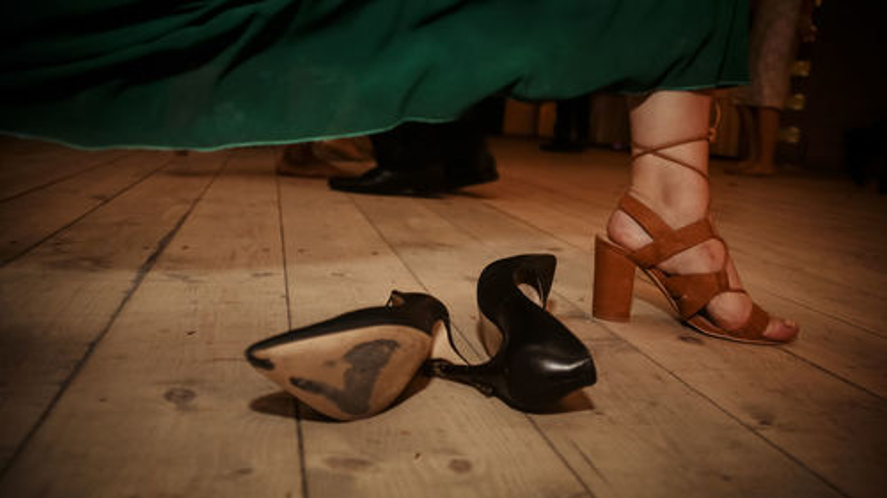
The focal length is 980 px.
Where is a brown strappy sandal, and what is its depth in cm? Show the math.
Pixel: (669, 284)
Edge pixels: (620, 201), (753, 342)
Size in pixels = √((753 − 620)² + (342 − 201)²) = 194 px
Actual size ≈ 21.2 cm
Distance from the camera = focal length × actual size / size in pixels = 980 × 21.2 / 194 = 107.1 cm
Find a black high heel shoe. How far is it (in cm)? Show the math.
Pixel: (353, 355)
Edge pixels: (272, 380), (447, 326)
Size in pixels = √((447 − 272)² + (380 − 326)²) = 183 px
Actual size ≈ 14.4 cm
Distance from the camera = focal length × actual size / size in pixels = 980 × 14.4 / 183 = 77.1 cm
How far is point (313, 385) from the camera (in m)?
0.764
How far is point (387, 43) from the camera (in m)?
0.900
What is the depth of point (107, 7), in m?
0.833
